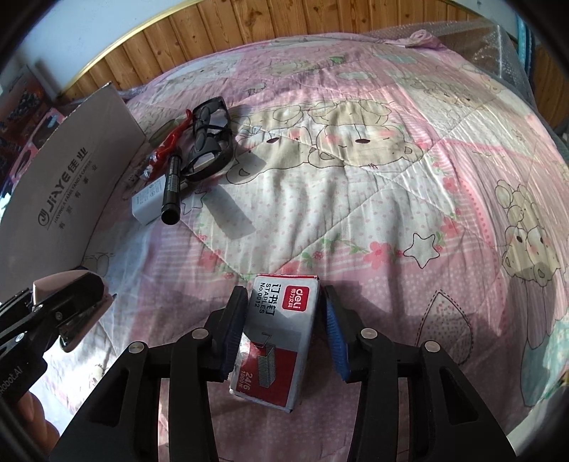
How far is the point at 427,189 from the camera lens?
0.472 feet

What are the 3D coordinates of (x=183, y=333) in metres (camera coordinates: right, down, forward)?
(-0.064, 0.065, 0.124)

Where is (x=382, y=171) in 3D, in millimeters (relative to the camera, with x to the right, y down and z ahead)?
(81, -52, 160)

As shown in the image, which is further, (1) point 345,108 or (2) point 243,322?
(1) point 345,108

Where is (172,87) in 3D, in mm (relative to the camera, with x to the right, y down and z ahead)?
(-274, -372, 405)

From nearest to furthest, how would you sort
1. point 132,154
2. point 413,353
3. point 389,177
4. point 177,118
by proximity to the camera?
point 413,353, point 389,177, point 132,154, point 177,118

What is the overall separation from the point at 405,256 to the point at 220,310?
113mm

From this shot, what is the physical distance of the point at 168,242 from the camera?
163 millimetres

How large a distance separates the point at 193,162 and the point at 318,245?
0.133 metres

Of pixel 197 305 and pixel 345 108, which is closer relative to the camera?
pixel 197 305

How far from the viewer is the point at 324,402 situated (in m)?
0.092

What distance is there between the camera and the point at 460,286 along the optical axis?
10.5 cm

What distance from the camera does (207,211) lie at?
0.560ft

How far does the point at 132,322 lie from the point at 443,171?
28.9 centimetres

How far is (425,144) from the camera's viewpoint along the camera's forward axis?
0.168 metres

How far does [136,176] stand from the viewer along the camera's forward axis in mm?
218

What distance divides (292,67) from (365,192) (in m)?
0.317

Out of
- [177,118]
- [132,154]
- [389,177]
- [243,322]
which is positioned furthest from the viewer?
[177,118]

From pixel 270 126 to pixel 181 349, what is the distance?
8.64 inches

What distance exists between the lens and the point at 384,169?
0.160 m

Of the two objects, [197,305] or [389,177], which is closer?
[197,305]

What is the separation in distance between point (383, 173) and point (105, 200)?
31.8 cm

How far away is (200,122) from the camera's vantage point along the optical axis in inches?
8.33
